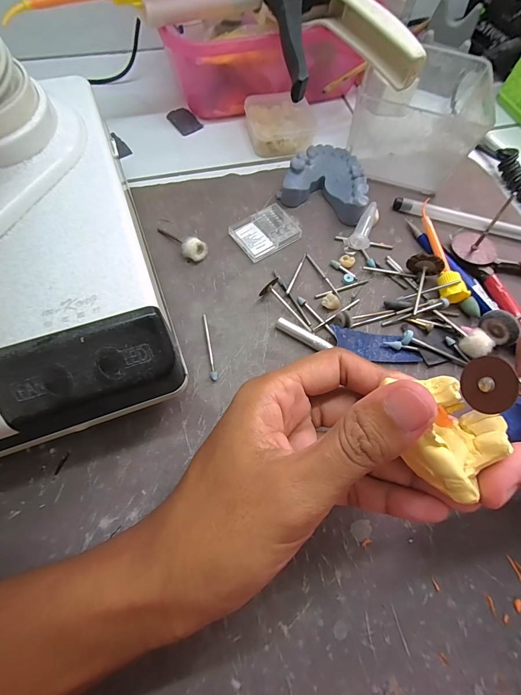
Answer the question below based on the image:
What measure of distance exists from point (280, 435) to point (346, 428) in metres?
0.034

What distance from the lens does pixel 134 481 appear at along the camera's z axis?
6.98 inches

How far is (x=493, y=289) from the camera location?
0.782ft

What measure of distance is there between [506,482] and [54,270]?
0.670 feet

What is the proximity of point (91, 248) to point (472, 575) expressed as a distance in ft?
0.818

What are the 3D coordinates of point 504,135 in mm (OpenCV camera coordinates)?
(247, -214, 338)

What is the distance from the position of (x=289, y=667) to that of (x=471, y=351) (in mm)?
197

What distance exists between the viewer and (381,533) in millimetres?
175

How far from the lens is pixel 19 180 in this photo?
162 millimetres

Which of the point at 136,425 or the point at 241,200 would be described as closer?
the point at 136,425

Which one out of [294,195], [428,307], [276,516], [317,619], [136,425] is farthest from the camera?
[294,195]

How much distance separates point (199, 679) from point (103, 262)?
7.55 inches

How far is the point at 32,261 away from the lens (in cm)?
15.1

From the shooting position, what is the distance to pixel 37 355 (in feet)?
0.443

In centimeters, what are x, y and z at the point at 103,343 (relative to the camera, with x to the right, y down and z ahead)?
(-6.6, -0.2, 14.0)

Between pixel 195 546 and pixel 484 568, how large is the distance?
0.158 metres

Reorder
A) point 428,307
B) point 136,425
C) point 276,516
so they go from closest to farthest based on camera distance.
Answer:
point 276,516 → point 136,425 → point 428,307

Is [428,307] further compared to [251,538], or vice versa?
[428,307]

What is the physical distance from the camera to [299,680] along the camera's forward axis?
0.149m

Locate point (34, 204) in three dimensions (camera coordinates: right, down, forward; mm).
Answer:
(-112, -71, 165)

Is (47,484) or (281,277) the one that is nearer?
(47,484)

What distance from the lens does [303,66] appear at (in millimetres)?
213

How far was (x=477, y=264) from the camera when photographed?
24.2 centimetres
